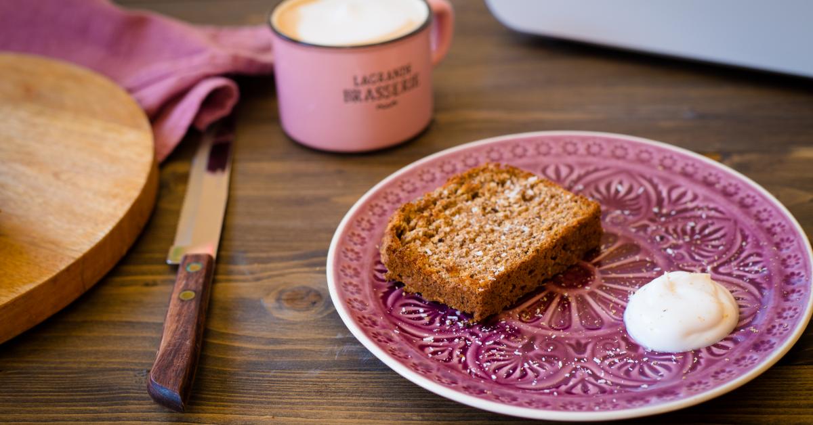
Question: Compare the surface at 334,202 with the surface at 368,301: which one is closer to the camera?
Answer: The surface at 368,301.

Question: Is the slice of banana bread out past 8.5 inches from the camera? Return a boolean.
Answer: True

Question: Is it the case that the dollop of white cream at pixel 680,312 lies farther from the camera than the surface at 683,206? Return a boolean.
Answer: False

